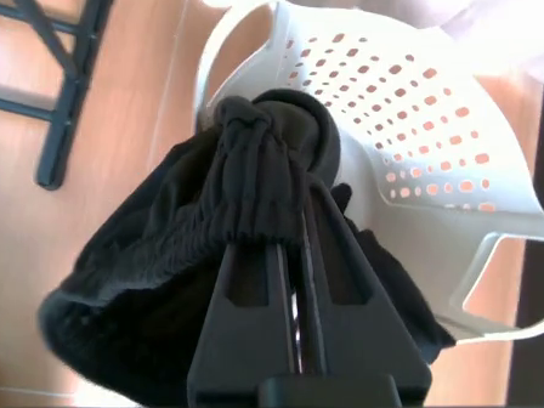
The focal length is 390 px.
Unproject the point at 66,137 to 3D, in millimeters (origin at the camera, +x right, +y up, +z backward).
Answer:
(-356, 115, -664)

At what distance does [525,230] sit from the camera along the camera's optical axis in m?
0.487

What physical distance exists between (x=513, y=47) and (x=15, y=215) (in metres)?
1.002

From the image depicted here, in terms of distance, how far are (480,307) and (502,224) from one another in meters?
0.429

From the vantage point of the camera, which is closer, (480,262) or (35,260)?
(480,262)

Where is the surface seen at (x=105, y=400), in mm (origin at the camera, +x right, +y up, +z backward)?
(-286, -337, -663)

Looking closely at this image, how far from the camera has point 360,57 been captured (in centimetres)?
55.9

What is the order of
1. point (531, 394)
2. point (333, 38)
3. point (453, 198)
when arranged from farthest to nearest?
point (531, 394) → point (453, 198) → point (333, 38)

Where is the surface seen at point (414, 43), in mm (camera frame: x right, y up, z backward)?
(183, 207, -509)

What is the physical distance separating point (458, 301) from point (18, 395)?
706mm

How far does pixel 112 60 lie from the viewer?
28.21 inches

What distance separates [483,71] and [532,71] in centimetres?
9.3

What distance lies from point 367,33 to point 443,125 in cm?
18.4

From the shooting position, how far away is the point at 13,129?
0.669 meters

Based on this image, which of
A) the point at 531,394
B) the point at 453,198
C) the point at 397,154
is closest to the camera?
the point at 453,198

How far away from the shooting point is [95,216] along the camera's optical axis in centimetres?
69.1

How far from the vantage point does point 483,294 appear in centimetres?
87.0

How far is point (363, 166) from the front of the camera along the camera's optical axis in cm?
76.8

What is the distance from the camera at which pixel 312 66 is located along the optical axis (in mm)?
565

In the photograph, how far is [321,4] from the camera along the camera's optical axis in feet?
2.415

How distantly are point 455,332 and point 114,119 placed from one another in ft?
2.084

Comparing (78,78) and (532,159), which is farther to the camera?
(532,159)

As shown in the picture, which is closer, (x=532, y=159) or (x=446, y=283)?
(x=446, y=283)
